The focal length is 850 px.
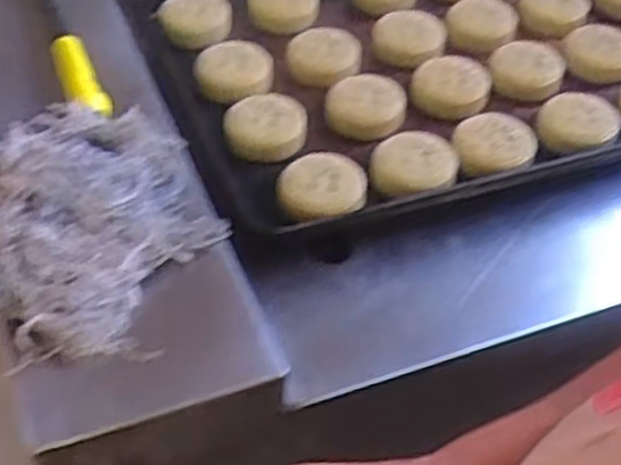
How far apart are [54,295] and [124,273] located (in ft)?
0.173

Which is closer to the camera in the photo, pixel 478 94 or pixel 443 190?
pixel 443 190

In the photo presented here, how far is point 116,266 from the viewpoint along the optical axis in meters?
0.594

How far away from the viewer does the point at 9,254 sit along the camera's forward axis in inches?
22.19

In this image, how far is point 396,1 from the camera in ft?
3.226

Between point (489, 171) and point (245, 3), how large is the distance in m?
0.355

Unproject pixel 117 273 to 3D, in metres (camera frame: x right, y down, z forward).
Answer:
(-0.135, 0.029, 0.590)

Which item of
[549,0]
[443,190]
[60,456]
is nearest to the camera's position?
[60,456]

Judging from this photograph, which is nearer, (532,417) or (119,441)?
(532,417)

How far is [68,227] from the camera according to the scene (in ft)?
1.944

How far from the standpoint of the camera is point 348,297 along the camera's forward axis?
2.315 ft

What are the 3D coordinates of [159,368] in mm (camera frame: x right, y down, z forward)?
(-104, 94, 578)

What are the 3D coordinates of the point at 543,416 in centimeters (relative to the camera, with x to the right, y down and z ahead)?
(12.9, 10.2, 46.7)

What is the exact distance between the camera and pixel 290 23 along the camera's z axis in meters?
0.923

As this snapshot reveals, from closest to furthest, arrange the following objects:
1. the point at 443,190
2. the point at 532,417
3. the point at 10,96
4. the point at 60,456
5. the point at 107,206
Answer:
1. the point at 532,417
2. the point at 60,456
3. the point at 107,206
4. the point at 443,190
5. the point at 10,96

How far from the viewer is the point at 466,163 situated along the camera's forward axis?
0.753 metres

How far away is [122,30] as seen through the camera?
2.707 feet

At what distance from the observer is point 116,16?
0.831 meters

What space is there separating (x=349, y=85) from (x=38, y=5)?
31.5cm

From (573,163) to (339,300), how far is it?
25.3cm

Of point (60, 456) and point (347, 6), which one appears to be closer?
point (60, 456)

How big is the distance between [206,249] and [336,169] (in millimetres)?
147

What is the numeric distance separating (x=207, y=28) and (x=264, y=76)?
0.318 feet
